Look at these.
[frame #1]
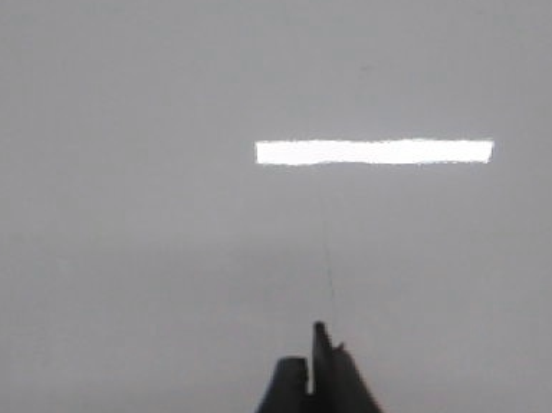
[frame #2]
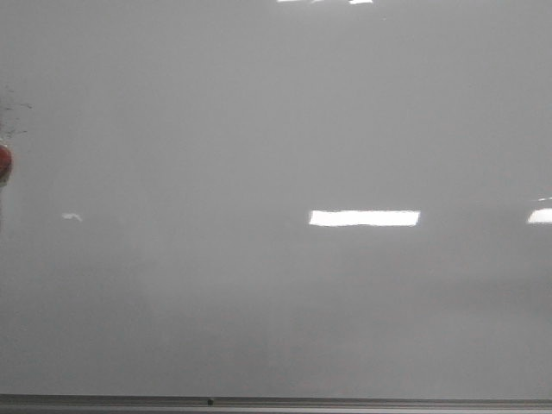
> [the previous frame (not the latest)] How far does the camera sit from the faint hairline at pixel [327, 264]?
about 11.7 inches
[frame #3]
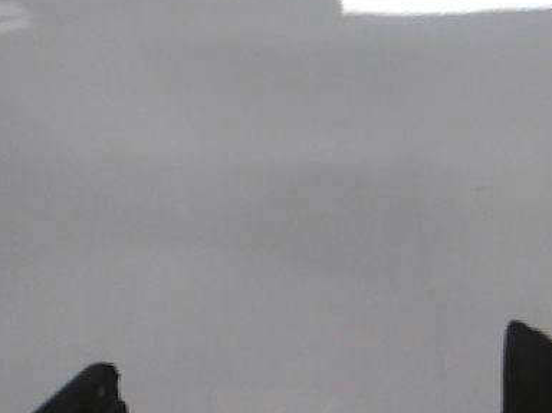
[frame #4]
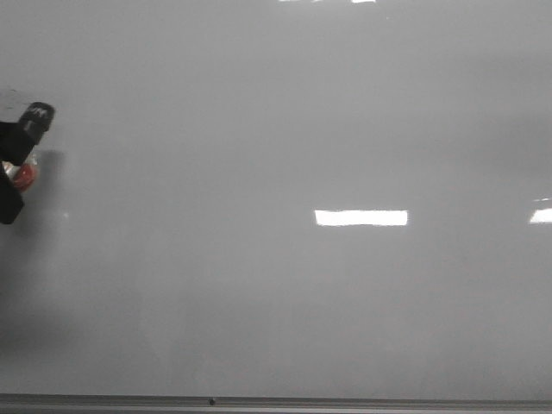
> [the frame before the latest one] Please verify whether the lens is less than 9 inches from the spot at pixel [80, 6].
nope
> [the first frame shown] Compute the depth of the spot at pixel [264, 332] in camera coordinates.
about 11.6 inches
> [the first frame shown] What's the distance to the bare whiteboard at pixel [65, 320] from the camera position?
about 12.3 inches
